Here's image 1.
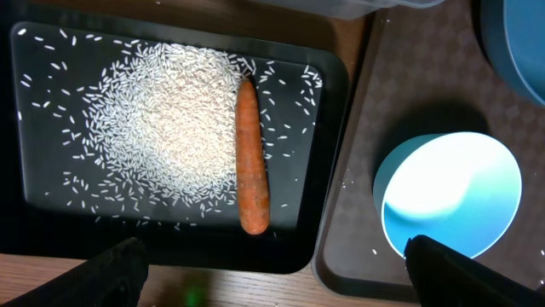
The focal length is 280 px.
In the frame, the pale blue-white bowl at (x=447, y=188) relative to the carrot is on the right.
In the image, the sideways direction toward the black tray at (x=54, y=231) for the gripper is left.
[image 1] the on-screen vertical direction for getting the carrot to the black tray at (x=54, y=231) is down
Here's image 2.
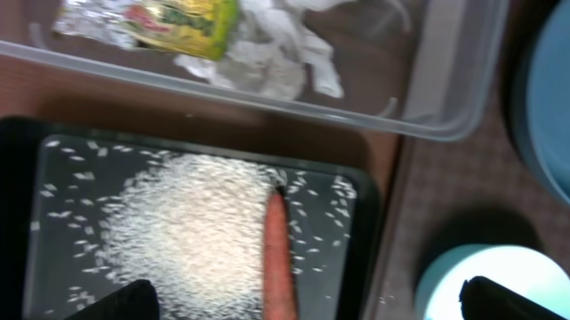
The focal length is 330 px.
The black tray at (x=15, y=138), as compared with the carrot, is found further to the left in the image.
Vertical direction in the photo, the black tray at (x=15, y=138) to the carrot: down.
